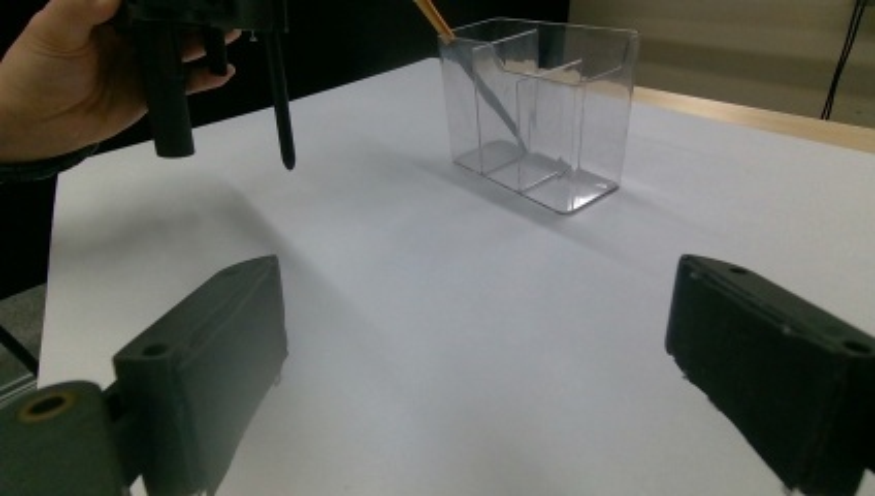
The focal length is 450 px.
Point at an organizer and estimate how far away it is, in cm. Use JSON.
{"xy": [539, 77], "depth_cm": 25.4}
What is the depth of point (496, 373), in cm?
19.7
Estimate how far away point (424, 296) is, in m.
0.244
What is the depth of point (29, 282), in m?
1.311
